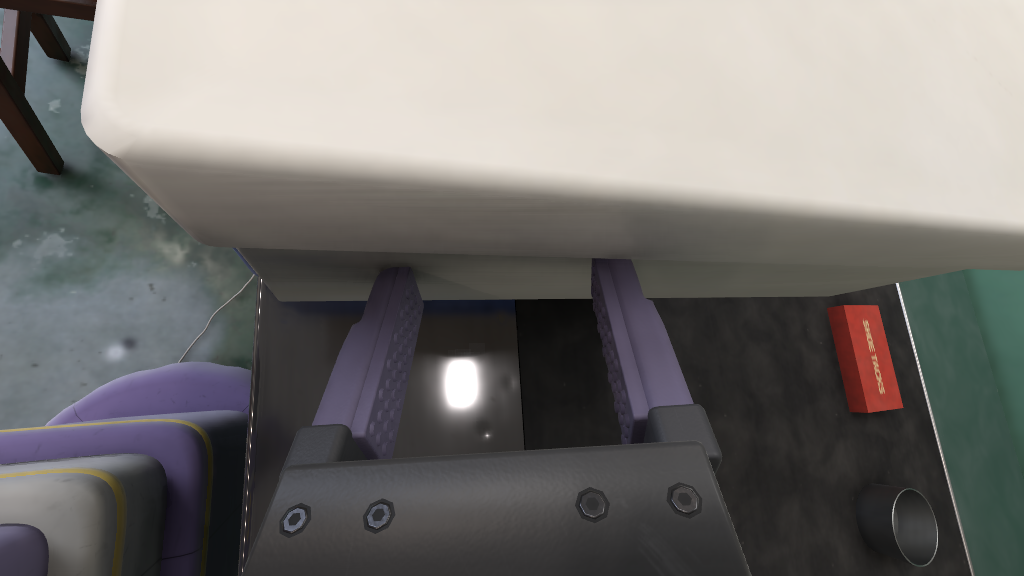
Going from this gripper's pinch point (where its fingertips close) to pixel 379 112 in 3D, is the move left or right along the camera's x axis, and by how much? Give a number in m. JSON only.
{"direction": "left", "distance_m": 0.017}

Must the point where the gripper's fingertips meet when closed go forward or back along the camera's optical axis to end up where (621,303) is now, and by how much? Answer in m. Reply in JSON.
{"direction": "back", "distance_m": 0.026}

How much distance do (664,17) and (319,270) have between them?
0.355 feet

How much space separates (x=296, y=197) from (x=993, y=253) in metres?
0.218

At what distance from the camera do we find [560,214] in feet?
0.263

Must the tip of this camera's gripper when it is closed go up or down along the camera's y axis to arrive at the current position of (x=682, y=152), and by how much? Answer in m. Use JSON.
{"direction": "up", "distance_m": 0.024}

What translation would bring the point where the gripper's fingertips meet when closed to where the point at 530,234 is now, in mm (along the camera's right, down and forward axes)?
(7, -8, -40)

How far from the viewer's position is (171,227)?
91.7 cm

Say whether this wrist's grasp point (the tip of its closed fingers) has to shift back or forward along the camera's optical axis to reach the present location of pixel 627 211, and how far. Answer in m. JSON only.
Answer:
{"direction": "back", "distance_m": 0.049}

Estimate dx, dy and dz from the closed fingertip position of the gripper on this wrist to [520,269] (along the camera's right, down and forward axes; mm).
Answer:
(5, -3, 10)

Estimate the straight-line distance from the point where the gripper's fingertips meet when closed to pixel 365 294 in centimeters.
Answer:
6.0

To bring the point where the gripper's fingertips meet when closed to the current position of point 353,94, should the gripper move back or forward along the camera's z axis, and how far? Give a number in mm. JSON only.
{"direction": "back", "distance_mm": 68}

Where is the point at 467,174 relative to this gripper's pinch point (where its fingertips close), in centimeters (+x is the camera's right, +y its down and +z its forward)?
(-0.4, -1.5, -6.5)

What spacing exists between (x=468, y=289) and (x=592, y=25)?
10.2 centimetres

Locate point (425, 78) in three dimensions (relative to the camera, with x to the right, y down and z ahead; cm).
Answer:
(-1.4, -3.3, 6.7)

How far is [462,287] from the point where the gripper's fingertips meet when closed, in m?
0.034

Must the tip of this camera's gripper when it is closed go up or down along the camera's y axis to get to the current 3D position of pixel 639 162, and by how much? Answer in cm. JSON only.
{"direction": "up", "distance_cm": 2.0}

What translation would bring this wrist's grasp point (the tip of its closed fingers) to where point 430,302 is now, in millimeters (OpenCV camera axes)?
(-73, 16, 262)

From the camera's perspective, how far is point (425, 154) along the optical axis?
0.209 ft

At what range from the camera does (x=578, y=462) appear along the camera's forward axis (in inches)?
2.59
